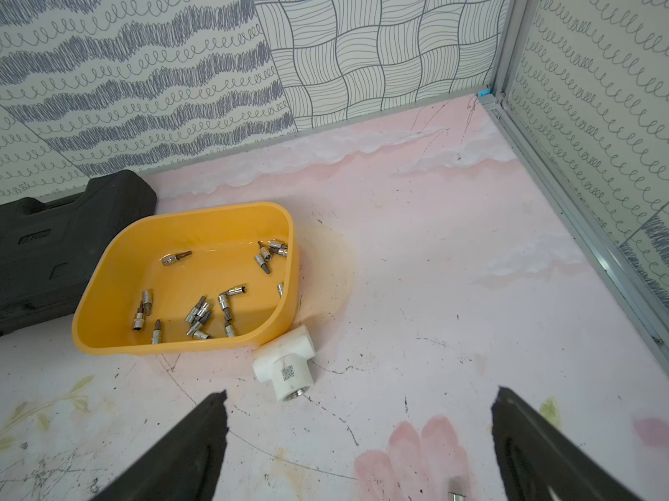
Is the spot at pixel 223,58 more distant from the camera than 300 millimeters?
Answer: yes
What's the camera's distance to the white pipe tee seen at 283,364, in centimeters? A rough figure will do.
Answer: 29 centimeters
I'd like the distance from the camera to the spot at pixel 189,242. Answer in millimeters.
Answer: 419 millimeters
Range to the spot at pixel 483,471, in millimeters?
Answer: 241 millimeters
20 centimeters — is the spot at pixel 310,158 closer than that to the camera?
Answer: no
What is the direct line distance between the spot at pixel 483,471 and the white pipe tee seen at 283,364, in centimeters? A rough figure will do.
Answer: 20 centimeters
